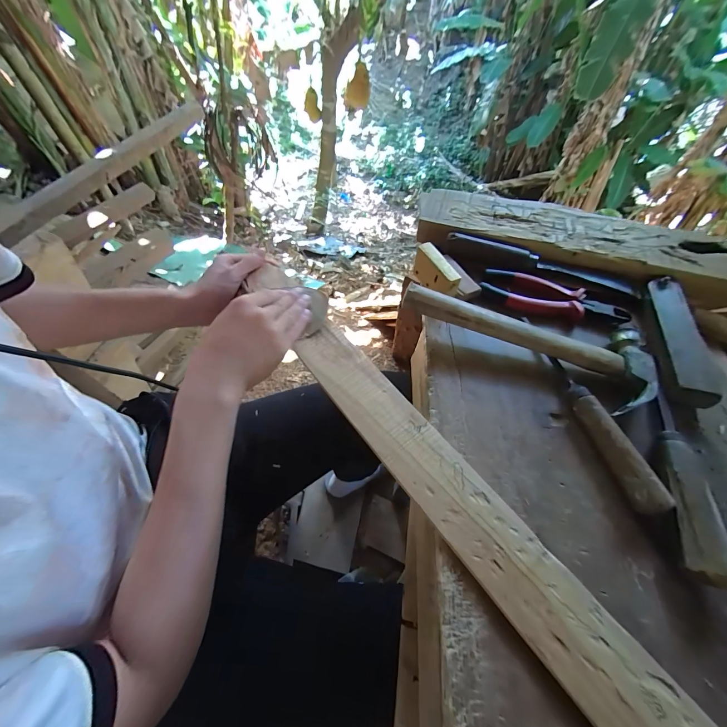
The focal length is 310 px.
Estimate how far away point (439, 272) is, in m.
0.405
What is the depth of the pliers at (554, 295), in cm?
41.9
